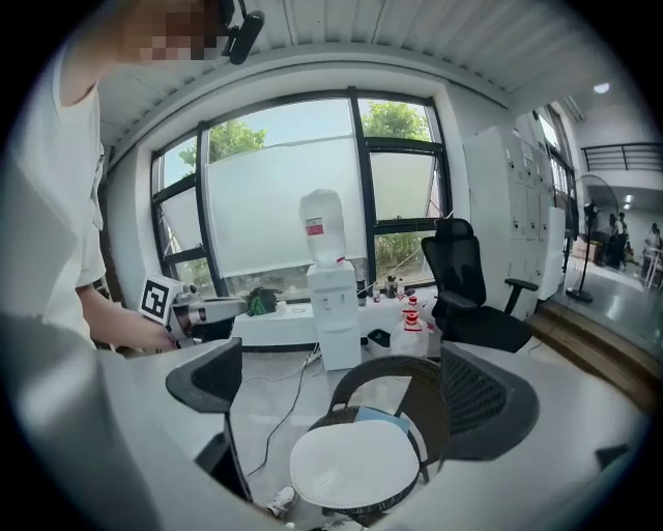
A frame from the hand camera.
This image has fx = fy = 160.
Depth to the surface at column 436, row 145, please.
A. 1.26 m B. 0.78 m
A
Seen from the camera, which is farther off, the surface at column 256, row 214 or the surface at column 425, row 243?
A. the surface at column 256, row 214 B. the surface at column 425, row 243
A
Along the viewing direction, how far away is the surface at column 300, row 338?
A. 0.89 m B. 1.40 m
B
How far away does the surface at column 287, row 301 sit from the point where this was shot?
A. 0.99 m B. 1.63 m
B
